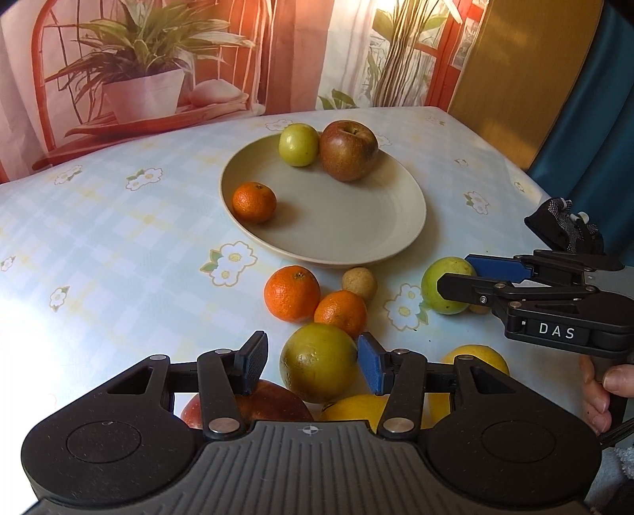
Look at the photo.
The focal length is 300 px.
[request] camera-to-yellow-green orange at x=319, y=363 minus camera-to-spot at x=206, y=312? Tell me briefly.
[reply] My estimate is -5.5 centimetres.
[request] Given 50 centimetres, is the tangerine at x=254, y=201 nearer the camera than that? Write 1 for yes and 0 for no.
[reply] 1
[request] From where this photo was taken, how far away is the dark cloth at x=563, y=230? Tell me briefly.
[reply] The camera is 30.2 centimetres from the dark cloth at x=563, y=230.
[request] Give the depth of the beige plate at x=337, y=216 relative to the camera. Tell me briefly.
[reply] Roughly 27.5 centimetres from the viewpoint.
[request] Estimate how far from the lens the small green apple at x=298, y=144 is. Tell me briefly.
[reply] That's 28.4 centimetres.
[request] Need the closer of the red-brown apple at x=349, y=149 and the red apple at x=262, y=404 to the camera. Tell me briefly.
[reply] The red apple is nearer the lens.
